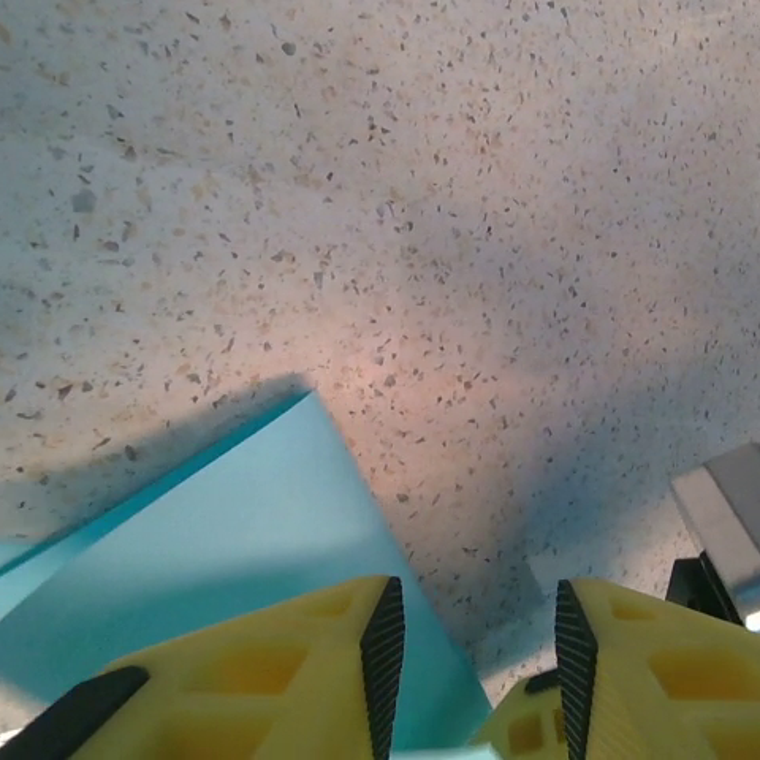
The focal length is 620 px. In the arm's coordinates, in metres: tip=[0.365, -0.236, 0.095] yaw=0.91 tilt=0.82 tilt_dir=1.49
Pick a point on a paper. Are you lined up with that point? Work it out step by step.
Paper: pixel (279, 521)
Going straight down, the gripper lands at: (261, 499)
Offset right in the picture ~ 0.005 m
Offset up in the picture ~ -0.006 m
Picture right, in the arm's axes = (cos(yaw), sin(yaw)) = (cos(0.91), sin(0.91)) = (0.614, 0.790)
Picture up, in the arm's axes = (-sin(yaw), cos(yaw)) = (-0.790, 0.614)
Move = offset right * picture right + offset up * picture up = 0.005 * (0.614, 0.790) + (-0.006) * (-0.790, 0.614) = (0.008, 0.000) m
Target = tip + move = (0.365, -0.236) + (0.008, 0.000) = (0.373, -0.236) m
Distance to move = sqrt(0.008**2 + 0.000**2) = 0.008 m
Lined up (within 0.02 m)? 0.008 < 0.02, so yes
